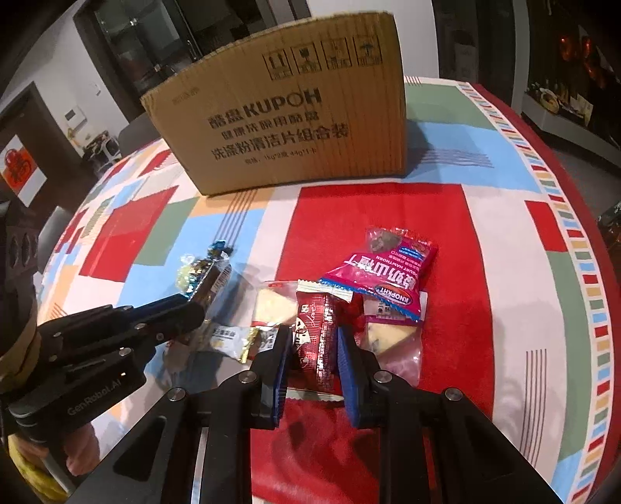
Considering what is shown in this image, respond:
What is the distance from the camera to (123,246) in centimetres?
28.1

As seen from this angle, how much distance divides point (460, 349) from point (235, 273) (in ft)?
0.584

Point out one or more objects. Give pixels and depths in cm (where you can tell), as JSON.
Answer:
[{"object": "glossy red packet", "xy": [316, 329], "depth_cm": 11.4}, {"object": "pink hawthorn bag", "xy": [380, 279], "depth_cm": 13.0}, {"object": "clear-wrapped pale wedge", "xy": [388, 333]}]

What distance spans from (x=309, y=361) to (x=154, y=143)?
0.829 m

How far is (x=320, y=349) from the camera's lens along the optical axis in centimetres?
10.9

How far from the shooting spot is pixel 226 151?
20.0 centimetres

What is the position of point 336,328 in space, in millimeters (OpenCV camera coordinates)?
(11, 30, 116)

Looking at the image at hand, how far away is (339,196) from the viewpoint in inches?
8.32

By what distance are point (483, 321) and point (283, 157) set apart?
0.211 metres

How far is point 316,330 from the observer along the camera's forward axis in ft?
0.373

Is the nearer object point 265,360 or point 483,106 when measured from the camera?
point 265,360

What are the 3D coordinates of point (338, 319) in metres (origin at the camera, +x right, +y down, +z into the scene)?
(0.012, 0.027, 0.121)

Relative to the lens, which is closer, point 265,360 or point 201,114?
point 265,360

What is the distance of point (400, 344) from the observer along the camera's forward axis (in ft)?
0.409

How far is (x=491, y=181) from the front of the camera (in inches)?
7.05

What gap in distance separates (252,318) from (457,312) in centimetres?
13.7

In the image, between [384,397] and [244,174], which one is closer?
[384,397]

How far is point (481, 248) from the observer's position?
0.150 m
